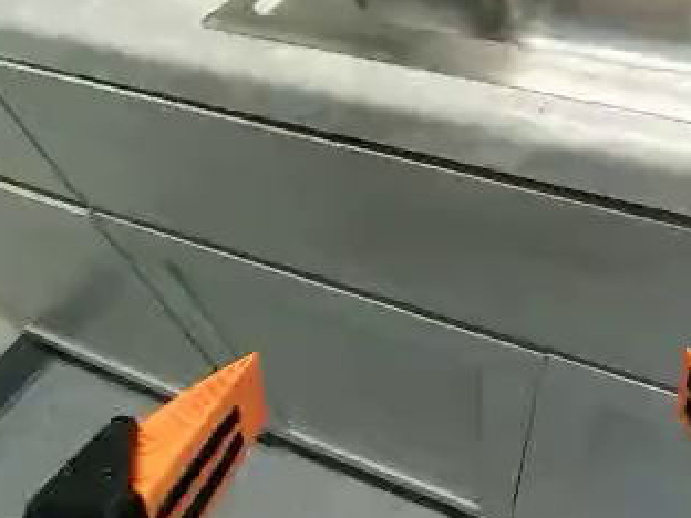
### Which is nearer to the camera, would you say: pixel [176, 472] or pixel [685, 264]?
1: pixel [685, 264]
2: pixel [176, 472]
2

### How far back from the lens is pixel [413, 286]?
1: 39.5 cm
2: 19.5 cm
3: 9.6 cm
1

### Depth of pixel [413, 206] from the viewer?
1: 52.1 cm
2: 19.5 cm
3: 31.9 cm
4: 85.2 cm
3

### How far off is pixel [463, 499] from whoever took this picture?
1: 81.7 cm
2: 39.0 cm
3: 18.7 cm
1

### What is the Euclidean distance between pixel [572, 131] and pixel [176, 472]?
1: 92.2 cm
2: 33.7 cm
3: 55.7 cm
4: 20.4 cm
4

### Quick check: how far is pixel [413, 206] from pixel [685, 264]?
1: 55.3 cm
2: 23.8 cm
3: 36.3 cm
4: 15.7 cm
4

### Give the depth of pixel [572, 131] relative to the camera.
1: 23.1 cm
2: 15.2 cm
3: 35.4 cm
1

### Estimate the distance between the camera and pixel [348, 293].
1: 68.4 cm
2: 29.8 cm
3: 45.2 cm
3

